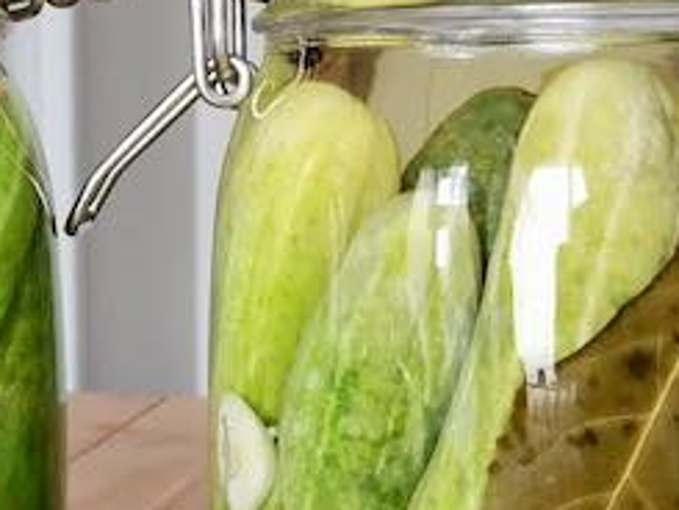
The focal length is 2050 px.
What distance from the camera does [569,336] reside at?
441mm

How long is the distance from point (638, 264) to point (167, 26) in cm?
333

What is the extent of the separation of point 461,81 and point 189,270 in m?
3.29

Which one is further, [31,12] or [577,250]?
[31,12]

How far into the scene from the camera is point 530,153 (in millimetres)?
447

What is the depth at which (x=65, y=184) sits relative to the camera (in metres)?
3.28

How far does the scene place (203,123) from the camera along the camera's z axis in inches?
146

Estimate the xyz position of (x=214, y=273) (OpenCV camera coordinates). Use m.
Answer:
(-0.03, 0.00, 0.51)

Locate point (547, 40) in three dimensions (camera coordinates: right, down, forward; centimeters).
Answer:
(5, -5, 47)

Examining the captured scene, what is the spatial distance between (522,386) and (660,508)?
39mm

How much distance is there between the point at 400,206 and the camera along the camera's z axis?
1.51 ft

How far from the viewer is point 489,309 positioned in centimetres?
45

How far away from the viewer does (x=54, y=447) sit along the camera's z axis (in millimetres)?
521

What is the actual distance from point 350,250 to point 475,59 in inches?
2.1

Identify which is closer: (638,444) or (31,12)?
(638,444)

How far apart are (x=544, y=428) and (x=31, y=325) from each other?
0.14 meters

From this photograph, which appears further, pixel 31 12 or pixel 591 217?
pixel 31 12

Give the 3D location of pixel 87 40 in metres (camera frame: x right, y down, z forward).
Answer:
(-0.40, -0.34, 3.24)

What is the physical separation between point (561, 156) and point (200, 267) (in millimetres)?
3376

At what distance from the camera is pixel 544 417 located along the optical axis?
0.44 metres

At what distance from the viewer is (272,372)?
19.0 inches
